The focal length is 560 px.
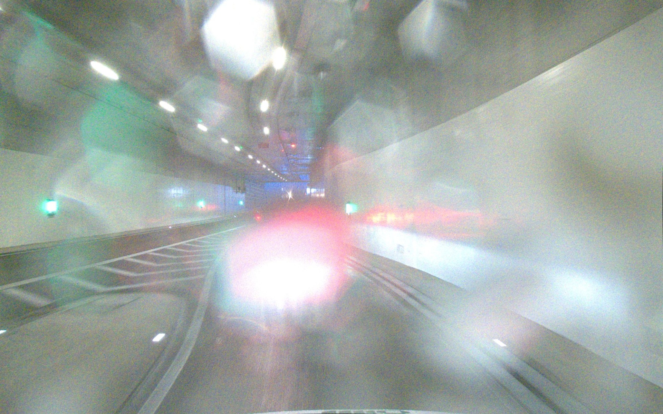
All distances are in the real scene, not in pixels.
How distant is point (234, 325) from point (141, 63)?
9850 mm

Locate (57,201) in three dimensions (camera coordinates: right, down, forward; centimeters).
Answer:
(-1047, -9, 2087)

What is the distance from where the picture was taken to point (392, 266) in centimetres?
1376

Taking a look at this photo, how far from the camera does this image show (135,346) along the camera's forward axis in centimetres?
595

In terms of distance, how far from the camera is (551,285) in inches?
267

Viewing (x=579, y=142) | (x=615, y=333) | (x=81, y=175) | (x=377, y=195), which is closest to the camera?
(x=615, y=333)

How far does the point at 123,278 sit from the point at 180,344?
18.9 feet

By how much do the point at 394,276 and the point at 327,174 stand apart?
17.5m

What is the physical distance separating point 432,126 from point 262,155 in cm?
3237

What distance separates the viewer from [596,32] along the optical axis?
5.68 metres

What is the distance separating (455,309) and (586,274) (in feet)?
8.30

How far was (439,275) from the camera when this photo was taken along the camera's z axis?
1156cm

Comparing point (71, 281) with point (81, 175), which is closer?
point (71, 281)

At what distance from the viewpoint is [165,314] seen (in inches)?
302

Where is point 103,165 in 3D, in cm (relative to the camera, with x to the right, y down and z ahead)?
(-1063, -166, 2540)

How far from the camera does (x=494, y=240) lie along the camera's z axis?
28.5 feet

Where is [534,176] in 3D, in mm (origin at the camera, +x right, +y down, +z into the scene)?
(2571, -332, 7269)

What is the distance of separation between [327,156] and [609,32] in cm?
2335

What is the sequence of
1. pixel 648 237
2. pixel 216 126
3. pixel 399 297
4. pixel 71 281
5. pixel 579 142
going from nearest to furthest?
1. pixel 648 237
2. pixel 579 142
3. pixel 399 297
4. pixel 71 281
5. pixel 216 126

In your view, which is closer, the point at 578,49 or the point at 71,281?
the point at 578,49

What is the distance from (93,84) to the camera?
56.6 ft

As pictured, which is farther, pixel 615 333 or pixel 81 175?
pixel 81 175

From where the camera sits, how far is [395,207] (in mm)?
15058
